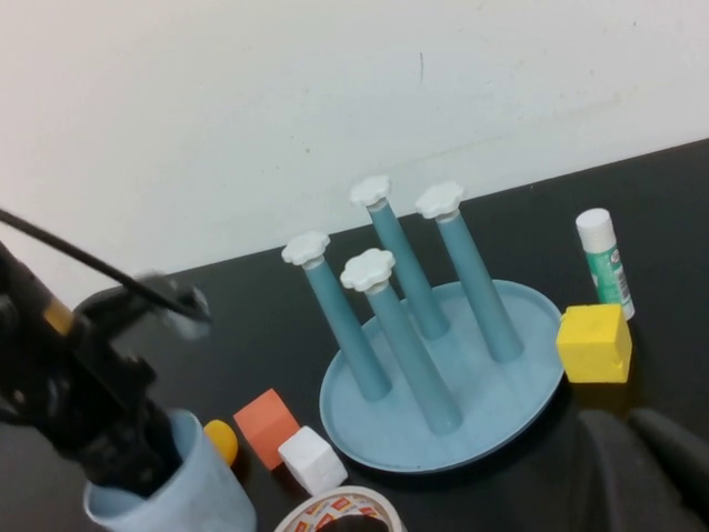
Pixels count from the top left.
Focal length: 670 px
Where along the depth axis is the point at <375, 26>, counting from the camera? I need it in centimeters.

61.5 centimeters

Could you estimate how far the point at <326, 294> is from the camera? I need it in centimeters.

43.6 centimeters

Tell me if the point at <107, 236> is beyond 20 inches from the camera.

yep

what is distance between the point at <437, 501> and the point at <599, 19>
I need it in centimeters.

42.2 centimeters

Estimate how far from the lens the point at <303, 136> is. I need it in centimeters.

69.8 centimeters

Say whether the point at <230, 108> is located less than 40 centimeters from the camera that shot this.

nope

